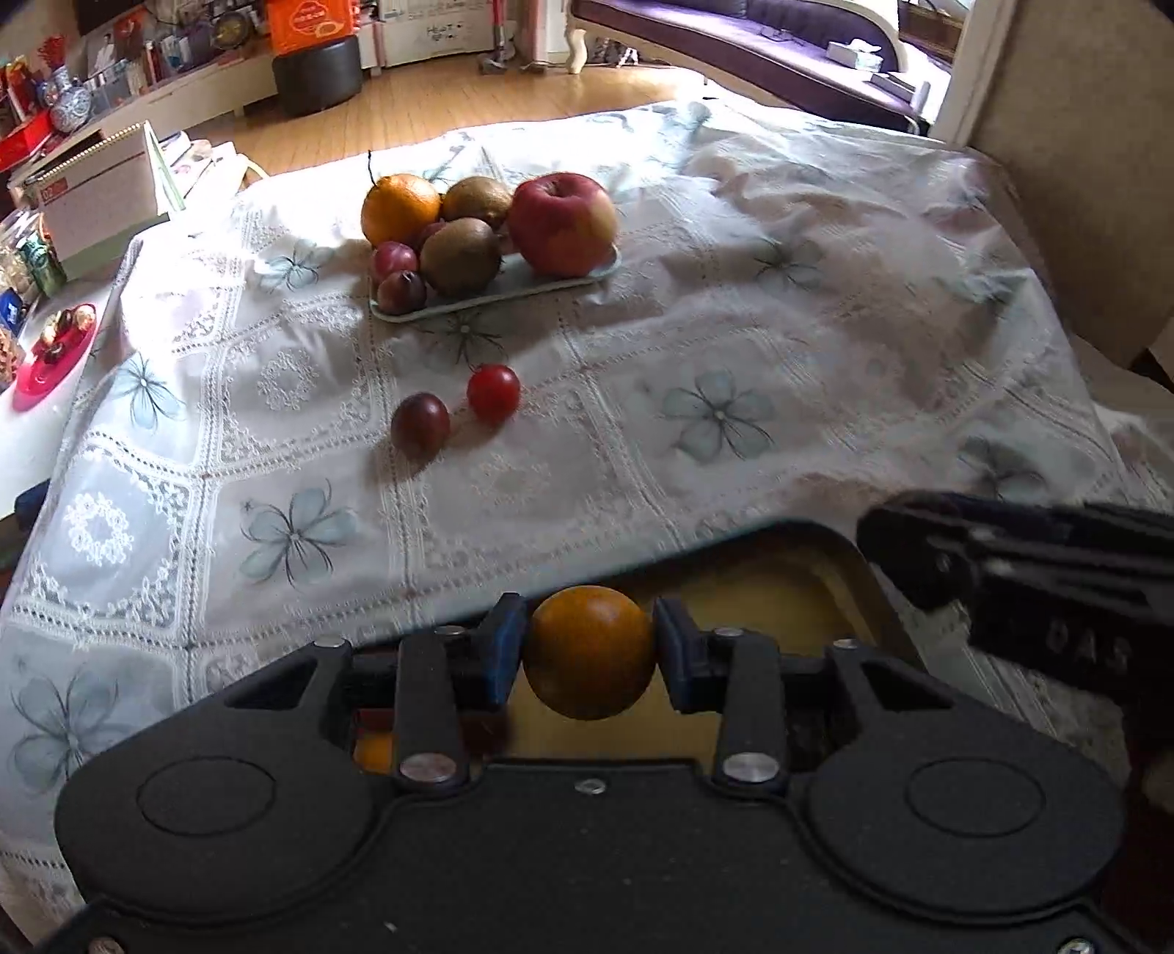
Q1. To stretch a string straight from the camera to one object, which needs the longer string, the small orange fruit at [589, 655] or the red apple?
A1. The red apple.

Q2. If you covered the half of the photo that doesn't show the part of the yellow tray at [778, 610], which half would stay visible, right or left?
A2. Right.

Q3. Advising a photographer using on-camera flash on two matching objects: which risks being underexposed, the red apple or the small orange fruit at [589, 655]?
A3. The red apple.

